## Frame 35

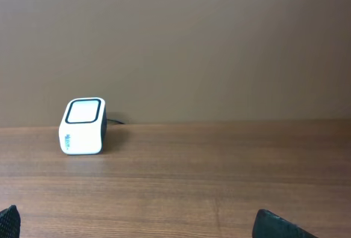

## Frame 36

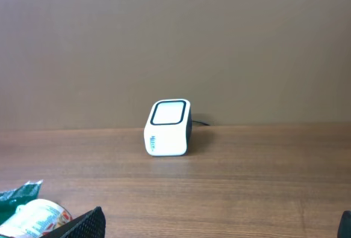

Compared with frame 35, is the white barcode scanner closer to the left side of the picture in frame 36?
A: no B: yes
A
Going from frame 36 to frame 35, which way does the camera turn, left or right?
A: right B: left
A
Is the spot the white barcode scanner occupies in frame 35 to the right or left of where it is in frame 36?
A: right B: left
B
